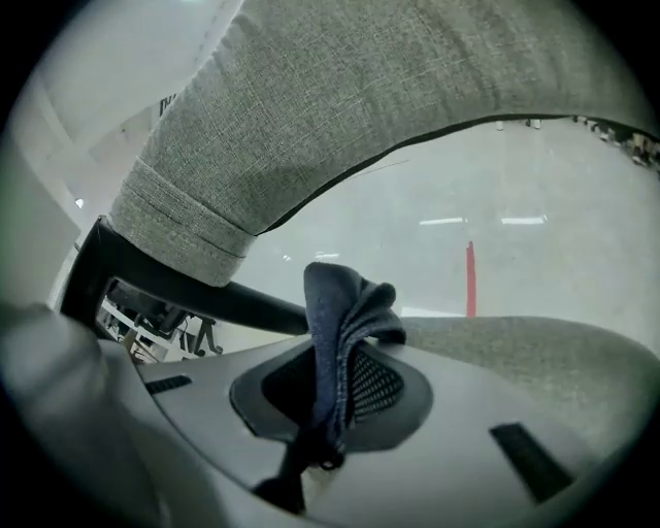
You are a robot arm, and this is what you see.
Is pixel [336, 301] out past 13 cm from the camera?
No

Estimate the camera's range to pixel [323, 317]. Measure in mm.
95 mm

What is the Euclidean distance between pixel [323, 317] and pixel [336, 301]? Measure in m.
0.013 m

